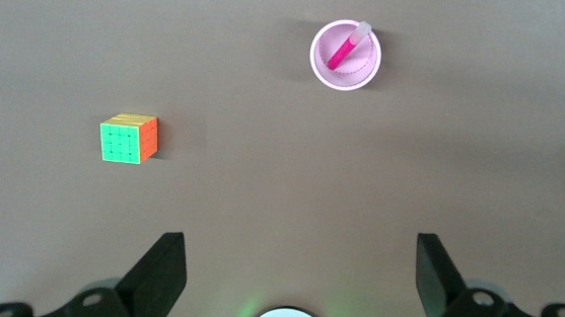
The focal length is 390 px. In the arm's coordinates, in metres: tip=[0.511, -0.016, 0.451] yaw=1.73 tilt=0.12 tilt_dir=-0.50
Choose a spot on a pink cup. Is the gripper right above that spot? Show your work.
Pink cup: pixel (354, 79)
Spot straight below the gripper: (341, 95)
Offset right in the image ≈ 0.022 m
Offset up in the image ≈ 0.031 m
Image right, in the arm's axes = (cos(yaw), sin(yaw)) = (cos(1.73), sin(1.73)) = (-0.159, 0.987)
Image up, in the arm's axes = (-sin(yaw), cos(yaw)) = (-0.987, -0.159)
Move = offset right · image right + offset up · image up = 0.022 · (-0.159, 0.987) + 0.031 · (-0.987, -0.159) = (-0.034, 0.017) m
Target = tip + move = (0.511, -0.016) + (-0.034, 0.017) = (0.477, 0.001) m
Distance to move = √((-0.034)² + 0.017²) = 0.038 m
Lined up (within 0.02 m)? 0.038 ≥ 0.02, so no
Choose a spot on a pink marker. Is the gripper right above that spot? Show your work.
Pink marker: pixel (362, 30)
Spot straight below the gripper: (341, 95)
Offset right in the image ≈ 0.033 m
Offset up in the image ≈ 0.096 m
Image right, in the arm's axes = (cos(yaw), sin(yaw)) = (cos(1.73), sin(1.73)) = (-0.159, 0.987)
Image up, in the arm's axes = (-sin(yaw), cos(yaw)) = (-0.987, -0.159)
Move = offset right · image right + offset up · image up = 0.033 · (-0.159, 0.987) + 0.096 · (-0.987, -0.159) = (-0.100, 0.017) m
Target = tip + move = (0.511, -0.016) + (-0.100, 0.017) = (0.411, 0.001) m
Distance to move = √((-0.100)² + 0.017²) = 0.101 m
Lined up (within 0.02 m)? 0.101 ≥ 0.02, so no
